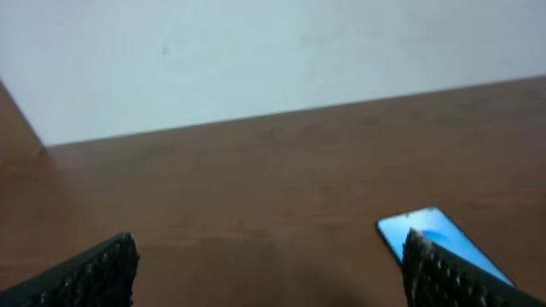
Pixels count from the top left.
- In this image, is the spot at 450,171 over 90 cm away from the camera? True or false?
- False
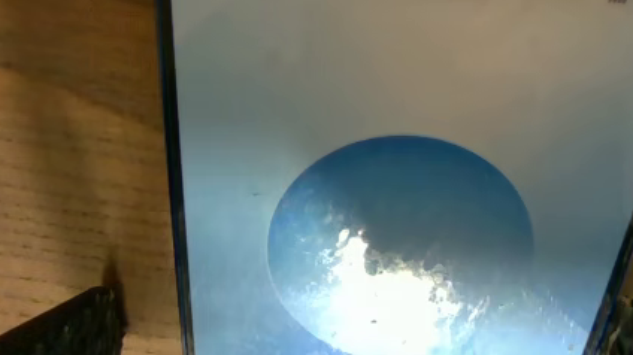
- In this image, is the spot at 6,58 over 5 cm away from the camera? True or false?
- True
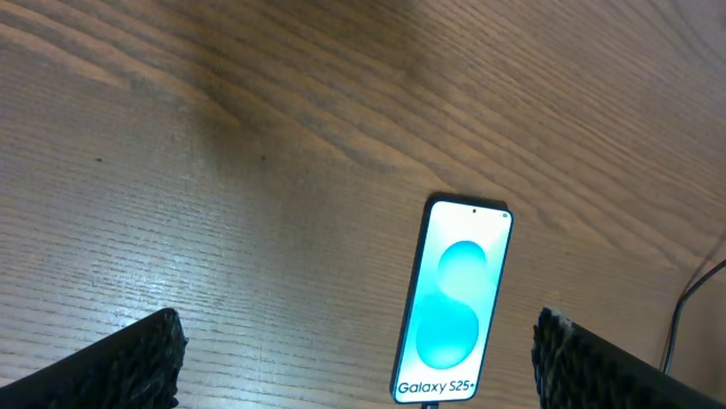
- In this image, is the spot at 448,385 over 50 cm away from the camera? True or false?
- False
